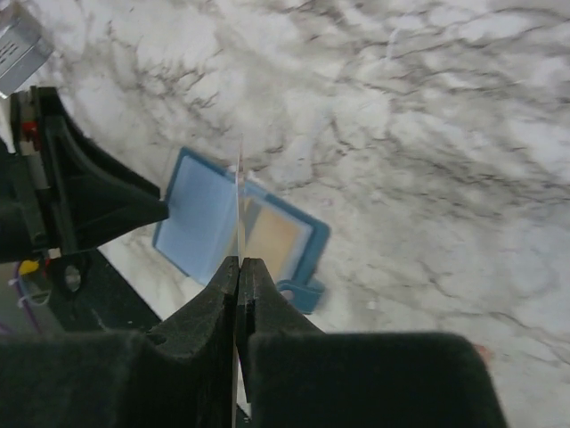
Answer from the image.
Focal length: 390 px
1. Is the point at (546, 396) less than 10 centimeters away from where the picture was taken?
No
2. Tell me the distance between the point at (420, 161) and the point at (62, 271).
41.9 centimeters
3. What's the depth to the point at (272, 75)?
29.4 centimeters
